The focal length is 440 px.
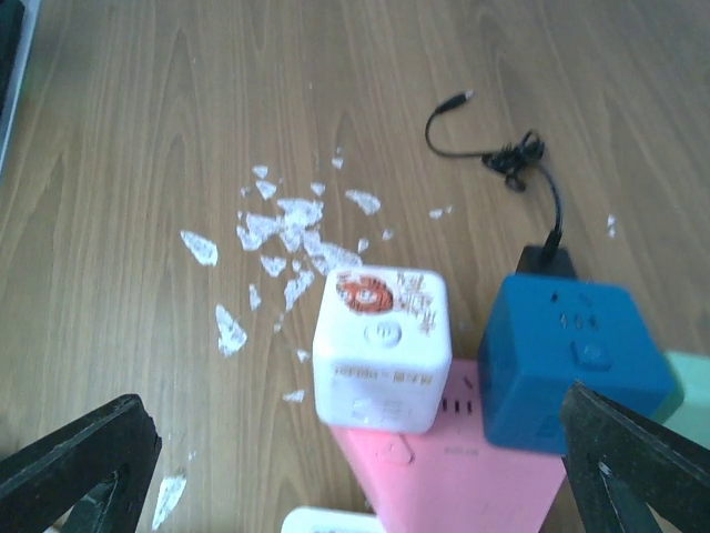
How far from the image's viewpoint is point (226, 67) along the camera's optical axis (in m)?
0.371

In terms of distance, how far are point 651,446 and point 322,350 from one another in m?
0.122

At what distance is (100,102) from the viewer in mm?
356

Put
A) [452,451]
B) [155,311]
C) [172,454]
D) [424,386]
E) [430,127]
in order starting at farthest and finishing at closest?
[430,127]
[155,311]
[172,454]
[452,451]
[424,386]

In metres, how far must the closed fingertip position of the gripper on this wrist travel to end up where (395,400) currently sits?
0.093

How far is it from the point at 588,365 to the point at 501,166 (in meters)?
0.163

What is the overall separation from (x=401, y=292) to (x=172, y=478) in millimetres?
170

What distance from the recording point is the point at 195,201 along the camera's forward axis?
0.316 meters

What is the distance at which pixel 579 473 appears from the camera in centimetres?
8.7

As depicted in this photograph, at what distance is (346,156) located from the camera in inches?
13.05

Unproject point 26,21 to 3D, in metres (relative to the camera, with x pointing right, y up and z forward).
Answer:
(-0.305, 0.228, 0.398)

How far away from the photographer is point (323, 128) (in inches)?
13.48

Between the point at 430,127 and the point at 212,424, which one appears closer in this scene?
the point at 212,424

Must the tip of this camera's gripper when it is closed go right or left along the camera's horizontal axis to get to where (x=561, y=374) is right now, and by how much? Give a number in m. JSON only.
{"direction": "right", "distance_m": 0.078}

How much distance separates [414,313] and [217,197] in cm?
19.6

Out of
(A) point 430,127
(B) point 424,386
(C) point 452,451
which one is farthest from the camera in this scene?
(A) point 430,127

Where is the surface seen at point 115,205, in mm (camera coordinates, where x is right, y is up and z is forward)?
(-176, 46, 315)

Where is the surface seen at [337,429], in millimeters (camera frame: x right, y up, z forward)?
(-9, -80, 216)

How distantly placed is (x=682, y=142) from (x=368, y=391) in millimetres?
327

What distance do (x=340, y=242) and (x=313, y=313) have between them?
5.4 cm

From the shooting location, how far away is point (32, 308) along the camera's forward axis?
0.284m

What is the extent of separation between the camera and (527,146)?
12.34 inches

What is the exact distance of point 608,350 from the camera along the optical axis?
0.572 feet

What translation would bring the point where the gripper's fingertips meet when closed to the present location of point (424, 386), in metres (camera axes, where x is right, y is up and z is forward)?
(0.027, -0.015, 0.081)

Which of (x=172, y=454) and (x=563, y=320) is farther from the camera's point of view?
(x=172, y=454)

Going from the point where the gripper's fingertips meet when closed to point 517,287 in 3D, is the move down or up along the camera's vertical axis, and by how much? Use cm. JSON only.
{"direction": "up", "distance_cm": 2.4}
